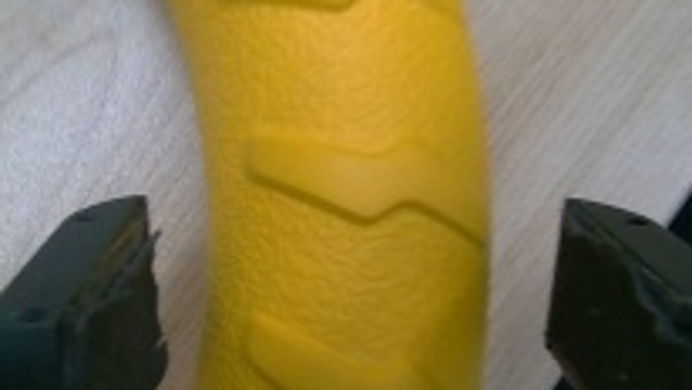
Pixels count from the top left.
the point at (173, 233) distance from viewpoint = 12.6 cm.
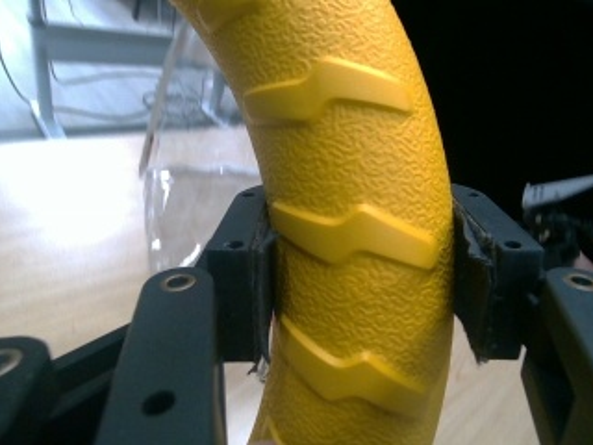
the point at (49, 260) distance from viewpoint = 36.9 cm.
